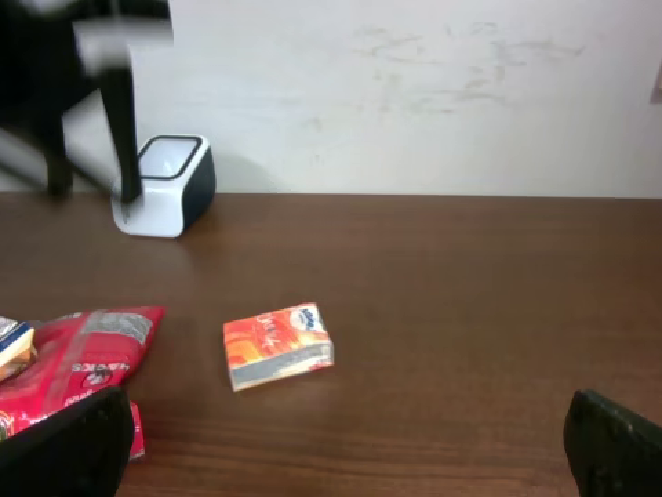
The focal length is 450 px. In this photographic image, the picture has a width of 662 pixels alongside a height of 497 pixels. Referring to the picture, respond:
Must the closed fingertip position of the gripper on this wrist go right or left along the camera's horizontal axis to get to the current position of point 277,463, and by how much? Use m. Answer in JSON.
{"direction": "left", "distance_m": 0.035}

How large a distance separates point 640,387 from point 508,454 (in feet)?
0.402

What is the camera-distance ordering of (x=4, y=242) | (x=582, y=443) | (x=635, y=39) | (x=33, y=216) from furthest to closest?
(x=33, y=216) → (x=4, y=242) → (x=635, y=39) → (x=582, y=443)

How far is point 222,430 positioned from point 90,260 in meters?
0.295

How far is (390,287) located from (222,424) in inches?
7.84

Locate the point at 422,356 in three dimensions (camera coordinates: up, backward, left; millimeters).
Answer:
(-84, -344, -71)

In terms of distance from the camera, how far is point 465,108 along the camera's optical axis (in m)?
0.553

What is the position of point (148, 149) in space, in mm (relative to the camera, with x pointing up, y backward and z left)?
(121, -553, 223)

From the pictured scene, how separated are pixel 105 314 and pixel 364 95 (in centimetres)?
38.7

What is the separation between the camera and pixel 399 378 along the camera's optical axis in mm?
325

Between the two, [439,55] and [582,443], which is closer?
[582,443]

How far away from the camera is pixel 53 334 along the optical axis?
326 mm

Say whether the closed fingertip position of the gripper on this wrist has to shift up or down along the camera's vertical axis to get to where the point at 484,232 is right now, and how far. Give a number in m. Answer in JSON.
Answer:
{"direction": "up", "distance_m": 0.053}

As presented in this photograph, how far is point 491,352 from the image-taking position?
0.344 meters

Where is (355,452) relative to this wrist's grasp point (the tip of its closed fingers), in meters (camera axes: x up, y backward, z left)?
(-0.090, -0.179, -0.012)

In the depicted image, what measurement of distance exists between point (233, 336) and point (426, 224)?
0.294m

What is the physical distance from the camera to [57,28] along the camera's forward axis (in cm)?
19.8

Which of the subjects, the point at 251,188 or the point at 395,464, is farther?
the point at 251,188

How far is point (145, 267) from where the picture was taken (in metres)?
0.476

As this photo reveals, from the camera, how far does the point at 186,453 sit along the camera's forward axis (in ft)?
0.912

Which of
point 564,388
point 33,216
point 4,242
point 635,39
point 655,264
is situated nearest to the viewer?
point 564,388

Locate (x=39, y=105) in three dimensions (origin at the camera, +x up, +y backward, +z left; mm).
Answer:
(61, -193, 124)

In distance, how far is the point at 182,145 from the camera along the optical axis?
0.555 metres

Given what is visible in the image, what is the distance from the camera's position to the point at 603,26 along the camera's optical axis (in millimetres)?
492

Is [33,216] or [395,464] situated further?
[33,216]

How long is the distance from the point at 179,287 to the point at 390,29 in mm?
373

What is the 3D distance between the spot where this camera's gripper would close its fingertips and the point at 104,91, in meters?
0.192
